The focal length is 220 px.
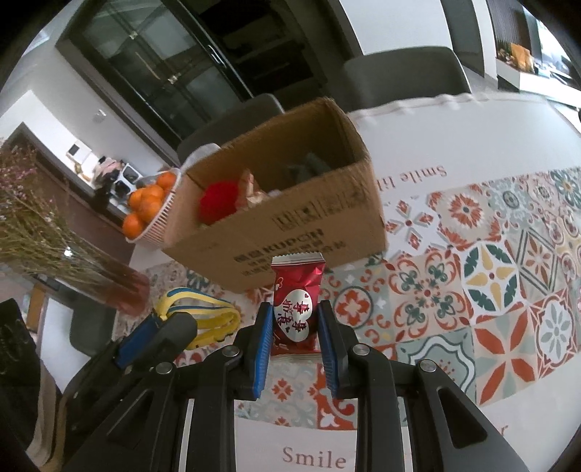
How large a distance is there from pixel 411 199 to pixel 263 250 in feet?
0.73

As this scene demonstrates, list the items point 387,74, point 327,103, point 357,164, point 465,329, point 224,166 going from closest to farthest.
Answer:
point 357,164, point 465,329, point 327,103, point 224,166, point 387,74

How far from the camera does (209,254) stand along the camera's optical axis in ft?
0.78

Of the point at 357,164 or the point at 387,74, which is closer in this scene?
the point at 357,164

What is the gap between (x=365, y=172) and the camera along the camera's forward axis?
6.28 inches

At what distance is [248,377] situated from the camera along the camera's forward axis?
70 millimetres

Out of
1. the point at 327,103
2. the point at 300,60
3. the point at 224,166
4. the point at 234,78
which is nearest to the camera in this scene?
the point at 327,103

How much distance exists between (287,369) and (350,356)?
20.9 centimetres

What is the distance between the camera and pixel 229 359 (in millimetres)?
73

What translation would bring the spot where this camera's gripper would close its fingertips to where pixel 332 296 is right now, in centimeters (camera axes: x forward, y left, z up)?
(14.8, -4.7, -2.2)

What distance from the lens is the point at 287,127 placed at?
0.857 ft

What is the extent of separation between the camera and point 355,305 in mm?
257

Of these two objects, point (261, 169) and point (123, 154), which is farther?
point (123, 154)

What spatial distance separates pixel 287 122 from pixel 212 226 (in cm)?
16.8

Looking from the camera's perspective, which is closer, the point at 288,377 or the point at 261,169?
the point at 288,377

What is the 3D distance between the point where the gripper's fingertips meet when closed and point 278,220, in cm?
9.6

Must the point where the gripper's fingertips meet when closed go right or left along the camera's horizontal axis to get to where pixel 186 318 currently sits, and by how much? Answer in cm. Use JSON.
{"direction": "left", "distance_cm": 6.0}

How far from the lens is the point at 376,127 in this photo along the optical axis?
395mm

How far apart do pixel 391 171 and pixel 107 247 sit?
2.15 meters

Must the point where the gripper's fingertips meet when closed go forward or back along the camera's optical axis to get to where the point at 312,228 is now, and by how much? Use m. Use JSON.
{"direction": "forward", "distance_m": 0.085}

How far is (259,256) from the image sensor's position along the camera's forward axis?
249 mm

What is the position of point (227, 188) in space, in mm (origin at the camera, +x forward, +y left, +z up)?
(287, 91, 83)

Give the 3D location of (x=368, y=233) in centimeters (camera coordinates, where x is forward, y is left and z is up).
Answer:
(23.0, -8.0, 1.8)

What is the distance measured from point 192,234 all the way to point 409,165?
1.096 ft

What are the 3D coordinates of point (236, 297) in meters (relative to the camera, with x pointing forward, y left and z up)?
(0.343, 0.091, -0.075)

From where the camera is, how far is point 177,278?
43.9 centimetres

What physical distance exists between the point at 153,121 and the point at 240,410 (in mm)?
1828
